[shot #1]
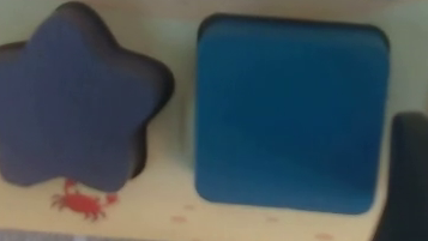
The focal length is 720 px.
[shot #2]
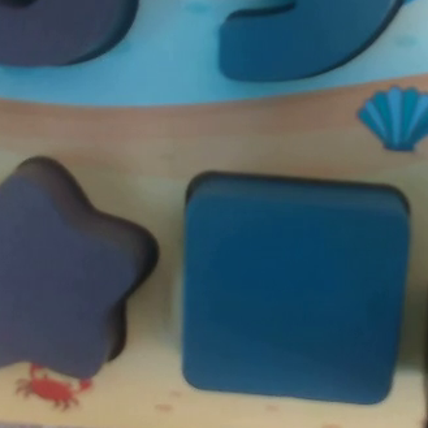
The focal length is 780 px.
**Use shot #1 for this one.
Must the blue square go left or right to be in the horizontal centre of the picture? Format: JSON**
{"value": "left"}

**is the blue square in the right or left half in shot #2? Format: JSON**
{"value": "right"}

